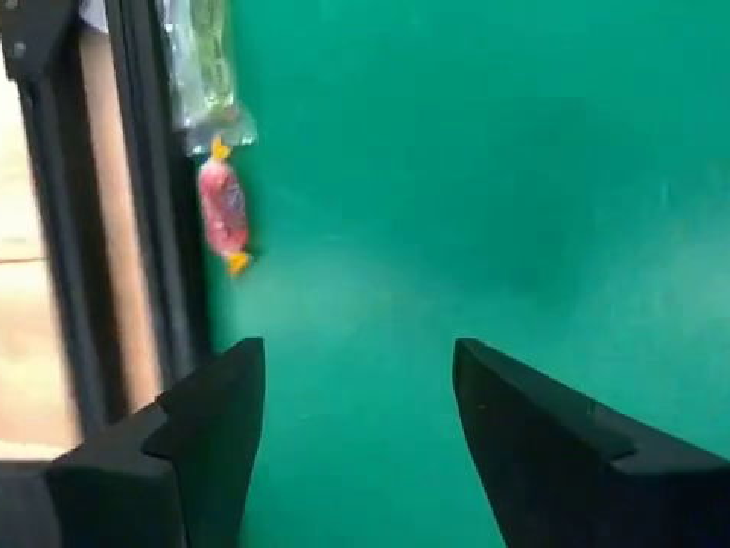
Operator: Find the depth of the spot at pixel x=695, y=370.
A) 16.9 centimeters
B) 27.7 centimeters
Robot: A
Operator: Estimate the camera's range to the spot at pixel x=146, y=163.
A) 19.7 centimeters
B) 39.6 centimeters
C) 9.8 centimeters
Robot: A
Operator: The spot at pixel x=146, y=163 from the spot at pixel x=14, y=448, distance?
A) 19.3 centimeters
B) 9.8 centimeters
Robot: A
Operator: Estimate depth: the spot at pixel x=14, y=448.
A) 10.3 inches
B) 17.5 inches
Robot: A
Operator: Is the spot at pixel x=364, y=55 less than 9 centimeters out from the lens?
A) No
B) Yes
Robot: A
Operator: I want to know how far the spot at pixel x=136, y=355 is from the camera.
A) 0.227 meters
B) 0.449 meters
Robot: A
